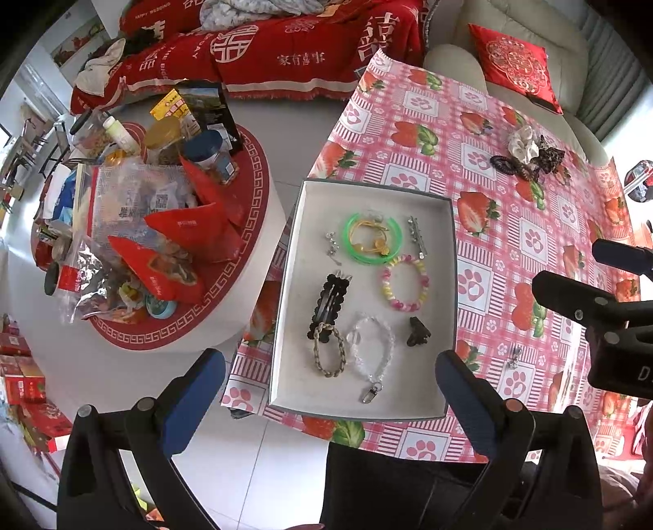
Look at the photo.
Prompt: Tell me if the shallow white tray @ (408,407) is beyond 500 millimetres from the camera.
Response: Nope

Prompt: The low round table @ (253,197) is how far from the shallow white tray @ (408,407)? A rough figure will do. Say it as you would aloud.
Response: Five hundred fifty-six millimetres

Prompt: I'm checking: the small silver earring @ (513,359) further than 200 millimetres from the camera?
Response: Yep

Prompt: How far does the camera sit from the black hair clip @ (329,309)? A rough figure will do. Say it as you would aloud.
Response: Two hundred ninety-seven millimetres

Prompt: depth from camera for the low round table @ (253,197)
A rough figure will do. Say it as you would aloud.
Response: Five hundred eighty-three millimetres

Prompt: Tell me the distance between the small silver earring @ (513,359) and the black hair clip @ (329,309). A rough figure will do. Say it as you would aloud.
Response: Two hundred eighty-six millimetres

